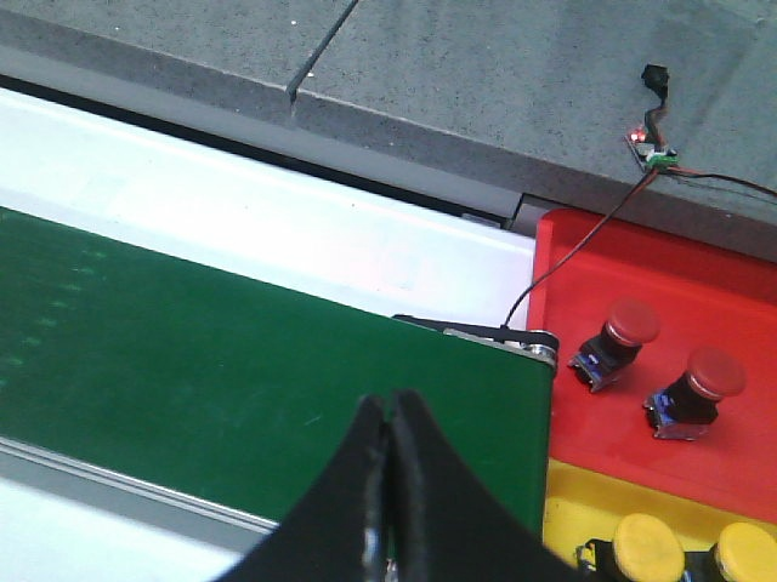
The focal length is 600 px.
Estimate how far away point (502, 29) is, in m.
0.64
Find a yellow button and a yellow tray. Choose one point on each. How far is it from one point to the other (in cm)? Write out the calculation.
Yellow button: at (648, 552), depth ≈ 31.8 cm
Yellow tray: at (586, 502), depth ≈ 40.7 cm
Gap across the image ≈ 0.8 cm
Depth gap = 40.7 - 31.8 = 8.9 cm
Distance = √(gap across the image² + depth gap²) = √(0.8² + 8.9²) = 8.9 cm
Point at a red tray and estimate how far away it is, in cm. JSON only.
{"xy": [713, 296], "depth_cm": 55.3}
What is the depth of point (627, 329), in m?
0.42
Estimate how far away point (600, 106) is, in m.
0.57
